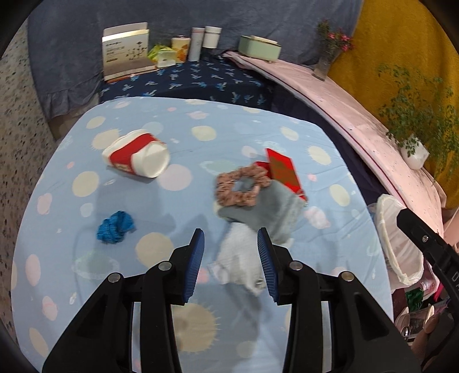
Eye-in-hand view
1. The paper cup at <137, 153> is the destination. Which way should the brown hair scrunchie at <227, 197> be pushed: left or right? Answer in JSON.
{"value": "left"}
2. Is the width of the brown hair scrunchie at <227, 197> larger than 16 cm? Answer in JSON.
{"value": false}
